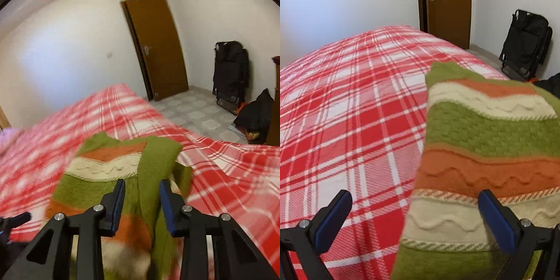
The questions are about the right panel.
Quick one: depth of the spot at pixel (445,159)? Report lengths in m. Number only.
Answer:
0.116
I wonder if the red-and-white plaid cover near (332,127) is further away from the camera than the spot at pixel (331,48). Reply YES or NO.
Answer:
NO
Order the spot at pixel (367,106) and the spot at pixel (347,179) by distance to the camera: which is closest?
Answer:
spot at pixel (347,179)
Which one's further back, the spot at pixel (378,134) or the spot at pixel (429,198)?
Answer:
spot at pixel (378,134)
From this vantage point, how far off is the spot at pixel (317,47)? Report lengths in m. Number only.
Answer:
1.391
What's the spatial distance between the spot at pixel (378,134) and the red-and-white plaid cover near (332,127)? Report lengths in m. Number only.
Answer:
0.091
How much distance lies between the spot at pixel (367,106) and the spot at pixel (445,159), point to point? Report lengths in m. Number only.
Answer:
0.185
